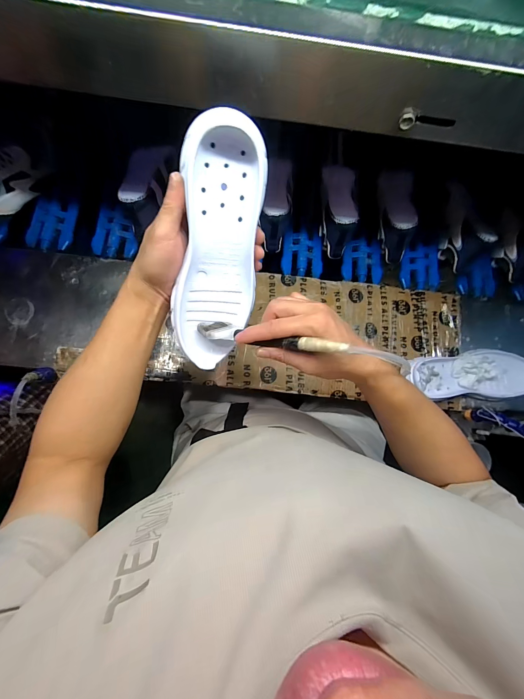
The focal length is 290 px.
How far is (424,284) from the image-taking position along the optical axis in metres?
0.69

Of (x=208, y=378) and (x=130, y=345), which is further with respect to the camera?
(x=208, y=378)

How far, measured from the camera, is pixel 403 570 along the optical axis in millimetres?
174

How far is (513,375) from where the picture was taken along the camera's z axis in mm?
602

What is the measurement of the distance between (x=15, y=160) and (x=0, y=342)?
377 mm

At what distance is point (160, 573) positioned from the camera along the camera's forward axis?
18.5 cm

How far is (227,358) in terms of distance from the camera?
22.67 inches

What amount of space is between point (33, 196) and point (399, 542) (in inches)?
34.40

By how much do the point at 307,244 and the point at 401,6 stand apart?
41.2cm

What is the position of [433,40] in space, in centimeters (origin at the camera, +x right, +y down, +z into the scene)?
(15.6, -28.2, 26.5)

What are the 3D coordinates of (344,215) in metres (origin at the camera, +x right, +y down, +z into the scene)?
(0.166, -0.271, 0.587)

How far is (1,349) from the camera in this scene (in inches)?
21.87

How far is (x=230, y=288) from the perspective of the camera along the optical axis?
356 mm

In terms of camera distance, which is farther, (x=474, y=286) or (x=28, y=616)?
(x=474, y=286)

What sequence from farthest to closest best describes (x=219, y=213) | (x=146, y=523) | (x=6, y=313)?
(x=6, y=313) > (x=219, y=213) > (x=146, y=523)

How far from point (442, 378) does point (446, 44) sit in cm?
49.8

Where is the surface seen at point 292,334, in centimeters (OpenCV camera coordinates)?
(3.1, -1.6, 30.1)

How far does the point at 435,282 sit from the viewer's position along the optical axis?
26.77 inches

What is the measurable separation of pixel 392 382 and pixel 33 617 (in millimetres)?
349

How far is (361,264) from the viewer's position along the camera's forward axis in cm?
67.7

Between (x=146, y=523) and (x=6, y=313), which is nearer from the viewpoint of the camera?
(x=146, y=523)

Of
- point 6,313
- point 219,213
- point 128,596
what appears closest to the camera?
point 128,596

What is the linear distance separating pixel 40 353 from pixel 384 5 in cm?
69.4
